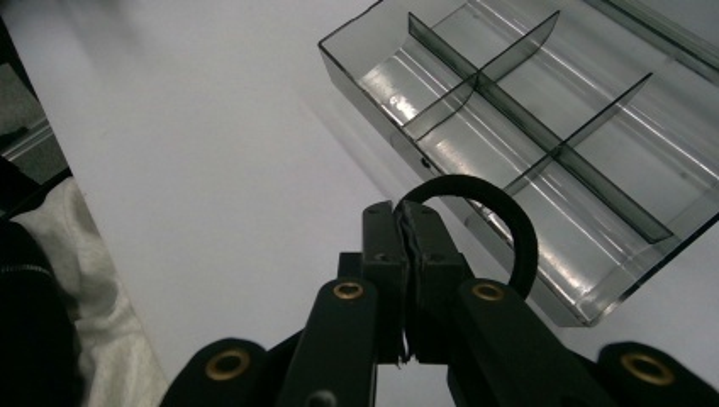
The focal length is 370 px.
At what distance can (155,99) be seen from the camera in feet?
0.878

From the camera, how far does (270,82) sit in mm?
253

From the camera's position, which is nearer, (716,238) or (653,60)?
(716,238)

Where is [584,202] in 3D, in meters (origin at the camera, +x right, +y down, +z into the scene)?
(0.114, 0.000, 0.185)

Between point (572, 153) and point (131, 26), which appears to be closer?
point (572, 153)

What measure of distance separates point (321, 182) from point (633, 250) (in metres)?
0.163

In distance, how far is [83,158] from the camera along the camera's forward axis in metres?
0.260

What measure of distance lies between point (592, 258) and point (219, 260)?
0.650 feet

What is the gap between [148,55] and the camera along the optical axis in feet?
0.933

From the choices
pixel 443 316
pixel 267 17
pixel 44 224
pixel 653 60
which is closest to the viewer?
pixel 443 316

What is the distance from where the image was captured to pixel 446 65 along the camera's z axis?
0.743 feet

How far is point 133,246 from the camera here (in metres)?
0.229

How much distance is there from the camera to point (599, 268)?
0.575 ft

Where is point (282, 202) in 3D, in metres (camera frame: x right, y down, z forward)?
(-0.046, 0.000, 0.220)

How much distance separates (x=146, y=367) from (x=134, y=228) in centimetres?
14.9

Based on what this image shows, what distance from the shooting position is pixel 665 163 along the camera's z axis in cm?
18.7

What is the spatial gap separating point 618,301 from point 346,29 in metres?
0.179
